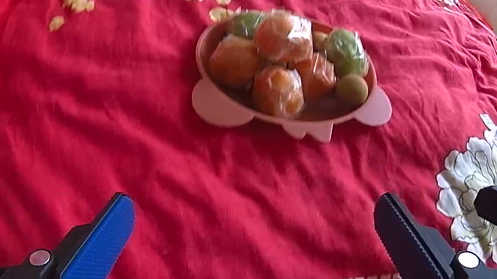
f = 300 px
<question>How far should the jaws open to grab the green fruit at (351, 89)? Measure in cm. Format: JSON</question>
<answer>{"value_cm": 2.6}</answer>
<question>What's the spatial distance between the red bedspread at (39, 76) and the green fruit at (351, 89)? Measure in cm. Format: JSON</question>
<answer>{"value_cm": 25.0}</answer>
